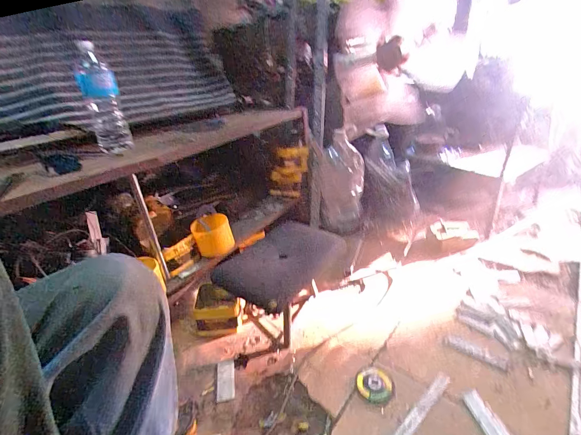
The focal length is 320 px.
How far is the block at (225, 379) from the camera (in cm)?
74.0
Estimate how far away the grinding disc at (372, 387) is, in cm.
70.3
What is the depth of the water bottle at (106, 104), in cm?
78.3
